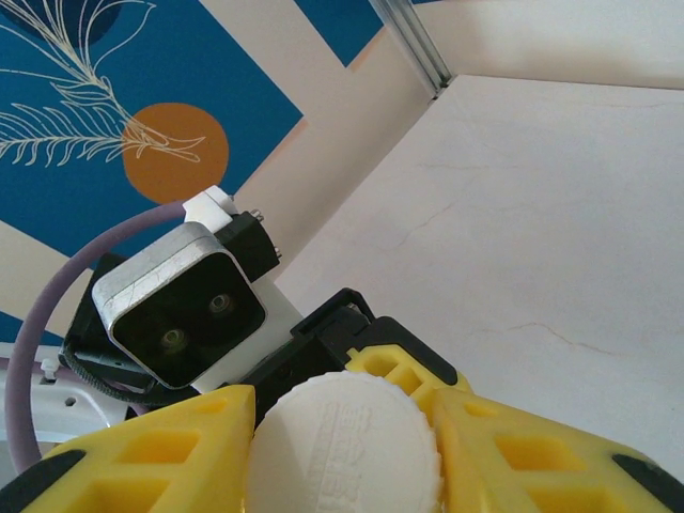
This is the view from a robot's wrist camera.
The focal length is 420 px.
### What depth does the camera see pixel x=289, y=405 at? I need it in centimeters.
approximately 8.6 cm

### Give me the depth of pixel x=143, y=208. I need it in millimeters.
approximately 649 mm

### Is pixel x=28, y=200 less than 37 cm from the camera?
no

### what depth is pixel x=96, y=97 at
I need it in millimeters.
approximately 568 mm

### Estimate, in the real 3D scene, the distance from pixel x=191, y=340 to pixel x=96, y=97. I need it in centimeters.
approximately 57.1 cm

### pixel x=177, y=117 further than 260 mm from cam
yes

